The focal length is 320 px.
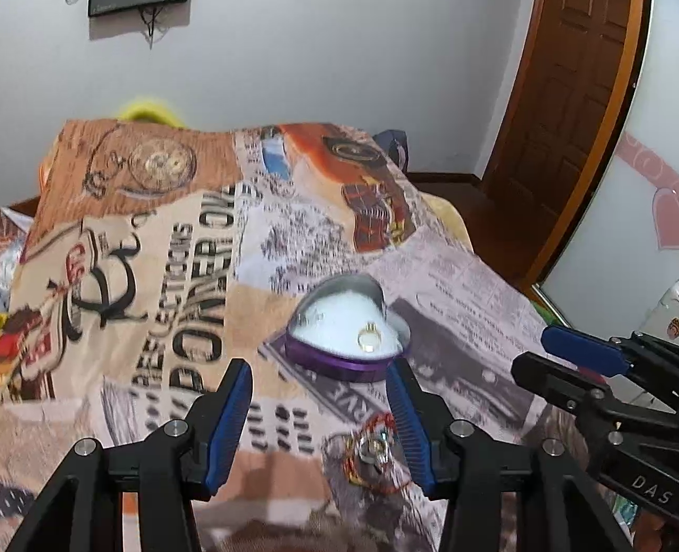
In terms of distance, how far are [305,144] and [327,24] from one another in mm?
897

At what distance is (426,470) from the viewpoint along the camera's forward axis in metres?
0.066

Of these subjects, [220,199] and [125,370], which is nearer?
[125,370]

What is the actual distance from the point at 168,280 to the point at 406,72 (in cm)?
162.0

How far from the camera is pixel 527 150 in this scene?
1667 millimetres

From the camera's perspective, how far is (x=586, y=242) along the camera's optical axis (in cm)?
95.6

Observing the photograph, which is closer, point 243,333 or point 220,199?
point 243,333

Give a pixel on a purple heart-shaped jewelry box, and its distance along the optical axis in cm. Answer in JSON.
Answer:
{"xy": [346, 361], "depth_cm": 23.4}

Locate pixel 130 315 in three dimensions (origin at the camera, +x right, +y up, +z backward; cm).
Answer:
(-18.0, -3.3, -23.5)

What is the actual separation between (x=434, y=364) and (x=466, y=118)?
1.987 meters

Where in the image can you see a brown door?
(566, 78)

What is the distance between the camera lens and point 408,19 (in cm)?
118.3

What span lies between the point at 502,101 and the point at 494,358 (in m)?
2.113

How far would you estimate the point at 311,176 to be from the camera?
59.7 cm

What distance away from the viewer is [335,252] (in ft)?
1.242

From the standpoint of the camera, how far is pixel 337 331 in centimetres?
26.1

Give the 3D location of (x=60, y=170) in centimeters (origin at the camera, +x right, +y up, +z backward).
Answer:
(-51.0, 20.1, -40.3)

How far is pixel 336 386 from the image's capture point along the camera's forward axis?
244 mm

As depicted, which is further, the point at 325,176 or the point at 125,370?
the point at 325,176

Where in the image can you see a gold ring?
(368, 339)
